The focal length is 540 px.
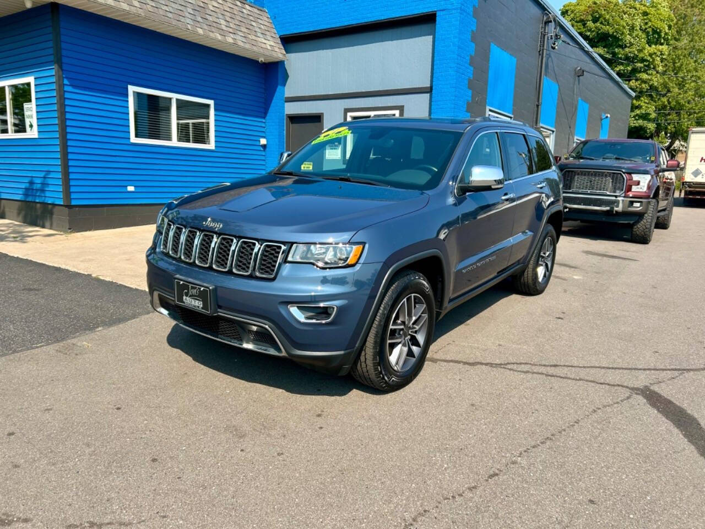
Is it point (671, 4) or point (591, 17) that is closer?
point (591, 17)

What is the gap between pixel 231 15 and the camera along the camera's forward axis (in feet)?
39.5

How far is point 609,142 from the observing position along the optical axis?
11.7 metres

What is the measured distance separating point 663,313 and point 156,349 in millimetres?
5223

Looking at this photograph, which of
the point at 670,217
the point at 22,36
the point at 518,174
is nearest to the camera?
the point at 518,174

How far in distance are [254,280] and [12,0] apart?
878 centimetres

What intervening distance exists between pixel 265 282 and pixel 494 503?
1.66 meters

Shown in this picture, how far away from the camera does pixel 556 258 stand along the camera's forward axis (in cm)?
905

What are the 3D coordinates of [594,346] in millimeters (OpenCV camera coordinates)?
(2119, 723, 4746)

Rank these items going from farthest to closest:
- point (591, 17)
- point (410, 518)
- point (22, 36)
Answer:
point (591, 17) → point (22, 36) → point (410, 518)

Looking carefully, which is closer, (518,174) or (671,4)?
(518,174)

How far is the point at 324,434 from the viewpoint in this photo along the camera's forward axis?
312 cm

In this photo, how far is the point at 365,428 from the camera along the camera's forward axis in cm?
319

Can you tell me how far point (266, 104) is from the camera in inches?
541

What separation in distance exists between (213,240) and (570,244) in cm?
887

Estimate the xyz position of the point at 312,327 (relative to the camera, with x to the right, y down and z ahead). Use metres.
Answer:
(-0.23, 0.36, 3.08)

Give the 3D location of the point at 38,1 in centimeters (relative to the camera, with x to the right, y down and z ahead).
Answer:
(-515, -431, 888)

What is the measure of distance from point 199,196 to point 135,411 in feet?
5.09

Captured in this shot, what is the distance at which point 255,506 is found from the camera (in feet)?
8.12

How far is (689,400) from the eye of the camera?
3.72m

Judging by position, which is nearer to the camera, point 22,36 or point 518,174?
point 518,174

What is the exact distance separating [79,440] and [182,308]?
987 millimetres

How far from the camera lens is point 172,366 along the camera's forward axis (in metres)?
3.96
